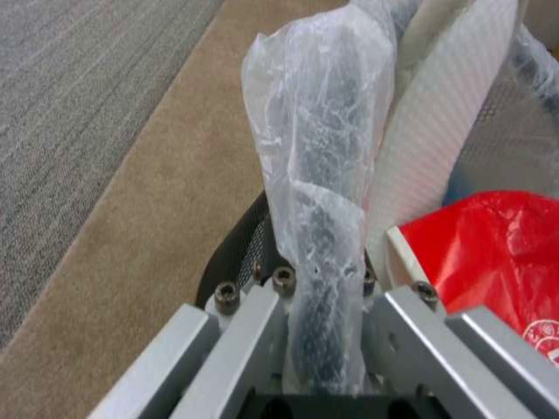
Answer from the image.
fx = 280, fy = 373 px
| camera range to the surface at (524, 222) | 13.7 centimeters |
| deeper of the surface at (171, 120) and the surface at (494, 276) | the surface at (171, 120) |
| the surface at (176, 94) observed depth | 61.4 centimeters |
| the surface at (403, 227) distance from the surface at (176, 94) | 58.6 centimeters |
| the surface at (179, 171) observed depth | 50.3 centimeters |
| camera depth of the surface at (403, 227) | 14.1 centimeters |
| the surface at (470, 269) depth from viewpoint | 13.2 centimeters |
